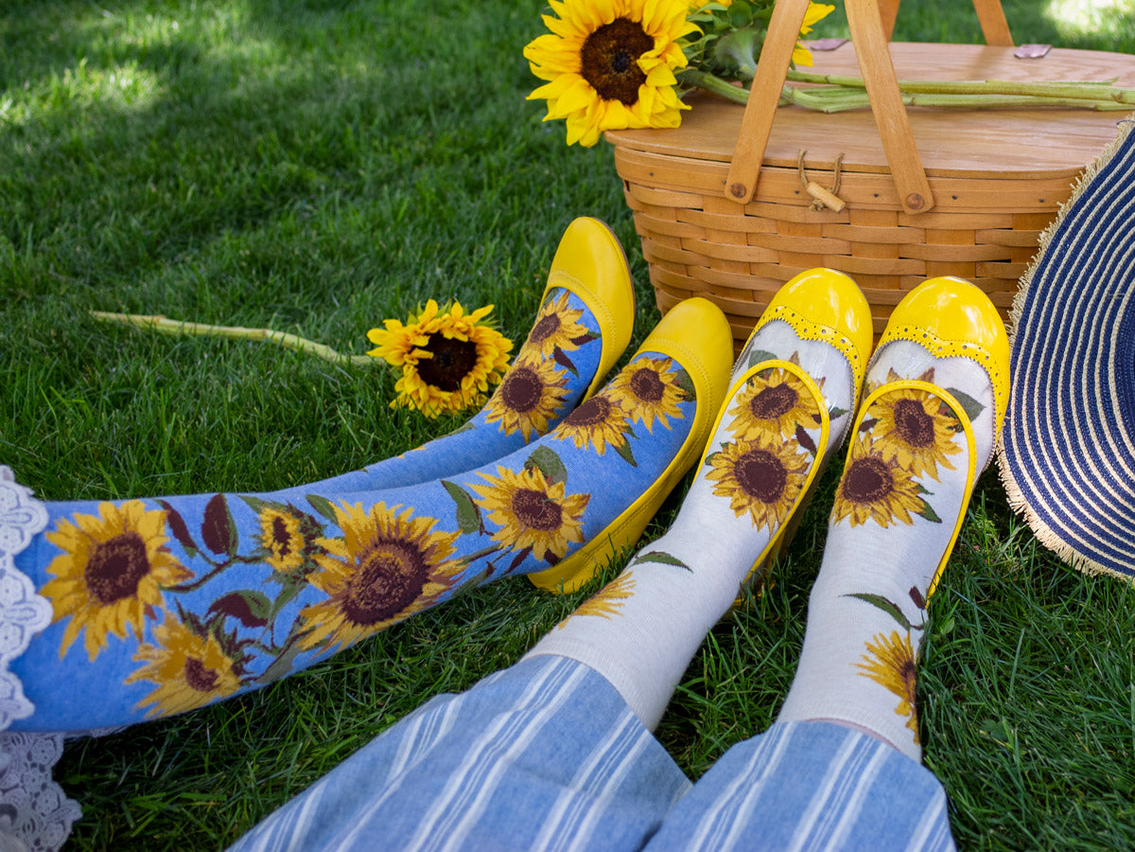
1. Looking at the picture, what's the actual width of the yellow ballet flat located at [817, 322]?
7.8 cm
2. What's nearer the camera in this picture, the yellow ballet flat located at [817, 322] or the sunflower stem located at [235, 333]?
the yellow ballet flat
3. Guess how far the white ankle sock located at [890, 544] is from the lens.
67.1 cm
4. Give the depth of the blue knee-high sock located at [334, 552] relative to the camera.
62.1 cm
